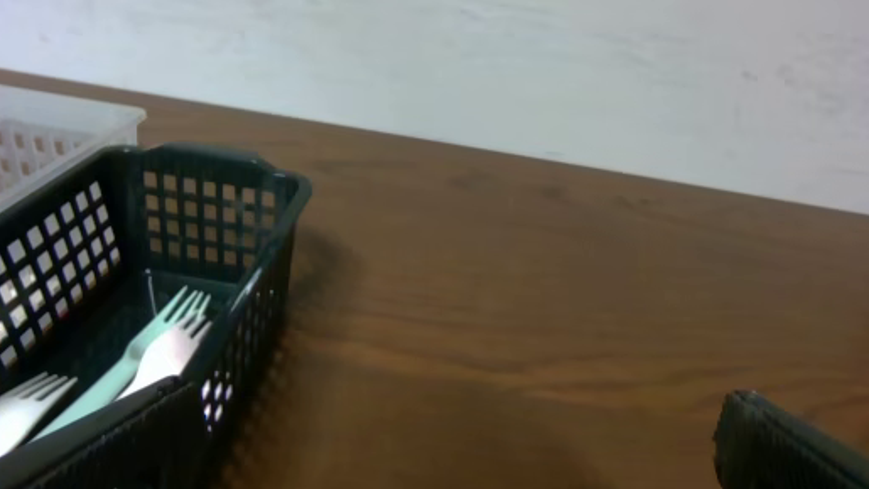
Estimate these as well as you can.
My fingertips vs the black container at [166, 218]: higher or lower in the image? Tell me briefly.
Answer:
The fingertips are lower in the image.
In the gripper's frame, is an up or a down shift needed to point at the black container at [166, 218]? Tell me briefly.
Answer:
Move the gripper down.
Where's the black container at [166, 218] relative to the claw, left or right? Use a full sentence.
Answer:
Aligning the TCP with the black container at [166, 218] requires a shift to the left.
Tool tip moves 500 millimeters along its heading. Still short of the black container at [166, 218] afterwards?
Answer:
no
